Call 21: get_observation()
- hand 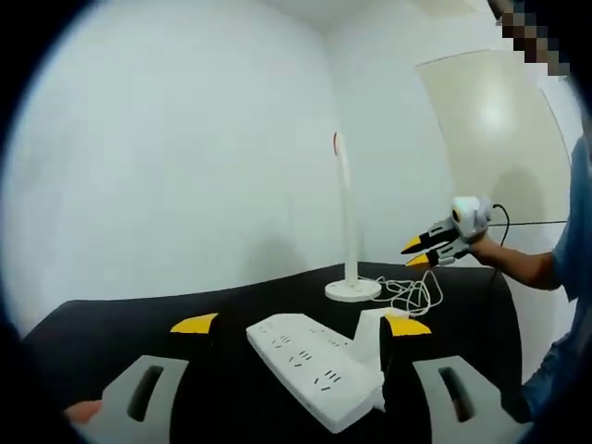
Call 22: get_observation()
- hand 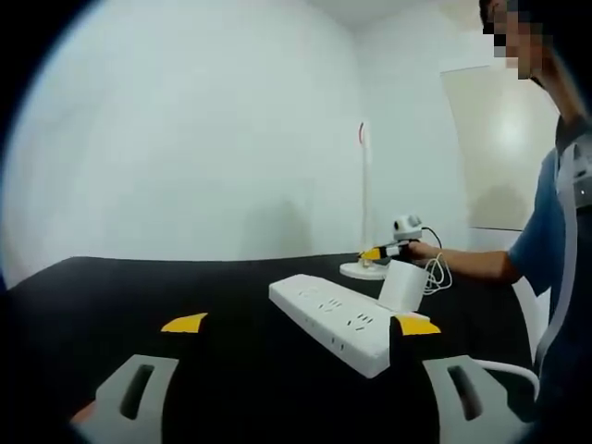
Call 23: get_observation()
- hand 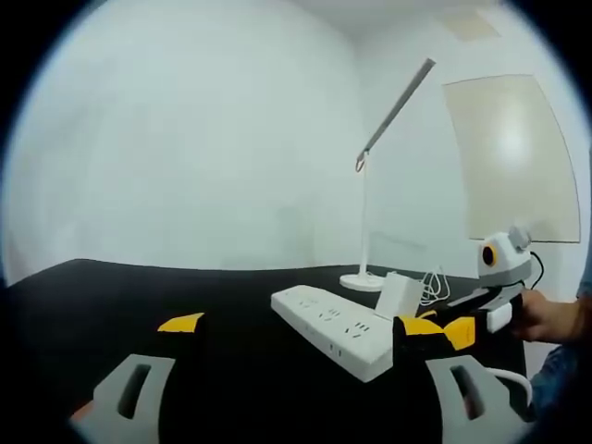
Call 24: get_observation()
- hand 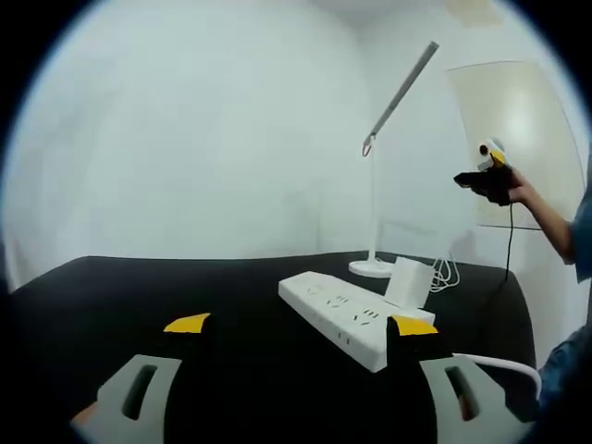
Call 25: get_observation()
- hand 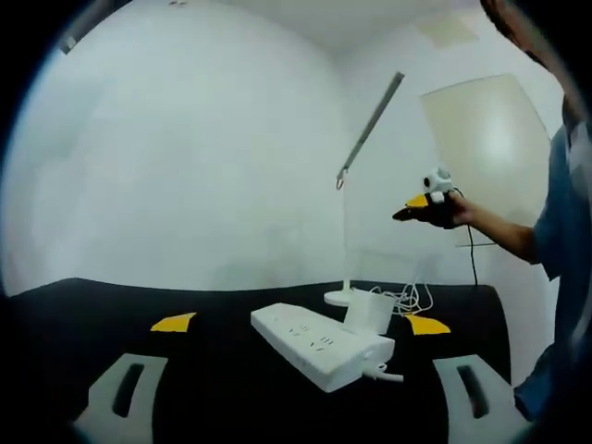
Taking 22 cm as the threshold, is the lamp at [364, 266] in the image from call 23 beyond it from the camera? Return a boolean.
True

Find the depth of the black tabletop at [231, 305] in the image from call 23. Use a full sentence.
The z-distance from the camera to the black tabletop at [231, 305] in the image from call 23 is 28.0 cm.

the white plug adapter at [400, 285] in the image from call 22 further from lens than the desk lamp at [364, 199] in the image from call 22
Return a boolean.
False

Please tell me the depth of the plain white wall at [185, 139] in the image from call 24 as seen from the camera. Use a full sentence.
In camera coordinates, the plain white wall at [185, 139] in the image from call 24 has a depth of 47.2 cm.

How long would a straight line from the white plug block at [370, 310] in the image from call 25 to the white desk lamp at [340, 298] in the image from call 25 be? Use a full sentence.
From the white plug block at [370, 310] in the image from call 25 to the white desk lamp at [340, 298] in the image from call 25 it is 28.9 cm.

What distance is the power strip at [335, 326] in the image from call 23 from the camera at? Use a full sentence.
Measured from the camera, the power strip at [335, 326] in the image from call 23 is 18.7 cm away.

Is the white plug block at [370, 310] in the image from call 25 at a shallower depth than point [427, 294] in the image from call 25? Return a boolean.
True

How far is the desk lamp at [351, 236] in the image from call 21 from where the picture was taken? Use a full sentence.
The camera depth at the desk lamp at [351, 236] in the image from call 21 is 49.4 cm.

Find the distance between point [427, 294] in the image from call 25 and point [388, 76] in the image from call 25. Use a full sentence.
distance from point [427, 294] in the image from call 25 to point [388, 76] in the image from call 25 is roughly 112.8 cm

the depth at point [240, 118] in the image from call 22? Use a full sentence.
From where the picture was taken, point [240, 118] in the image from call 22 is about 56.2 cm away.

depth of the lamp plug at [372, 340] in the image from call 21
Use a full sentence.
The camera depth at the lamp plug at [372, 340] in the image from call 21 is 15.8 cm.

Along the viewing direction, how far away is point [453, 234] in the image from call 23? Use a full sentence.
The distance from the camera to point [453, 234] in the image from call 23 is 59.3 cm.

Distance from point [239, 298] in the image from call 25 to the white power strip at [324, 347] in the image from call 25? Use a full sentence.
From the white power strip at [324, 347] in the image from call 25 to point [239, 298] in the image from call 25 it is 35.8 cm.

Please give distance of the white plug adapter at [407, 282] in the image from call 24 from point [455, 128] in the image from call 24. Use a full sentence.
The vector from the white plug adapter at [407, 282] in the image from call 24 to point [455, 128] in the image from call 24 has a length of 76.9 cm.

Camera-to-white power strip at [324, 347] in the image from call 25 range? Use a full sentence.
The estimated depth of the white power strip at [324, 347] in the image from call 25 from the camera is 17.4 cm.

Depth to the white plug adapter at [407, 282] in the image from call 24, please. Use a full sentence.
Relative to the camera, the white plug adapter at [407, 282] in the image from call 24 sits at a depth of 18.3 cm.

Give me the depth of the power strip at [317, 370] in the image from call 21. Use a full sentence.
Relative to the camera, the power strip at [317, 370] in the image from call 21 sits at a depth of 15.4 cm.

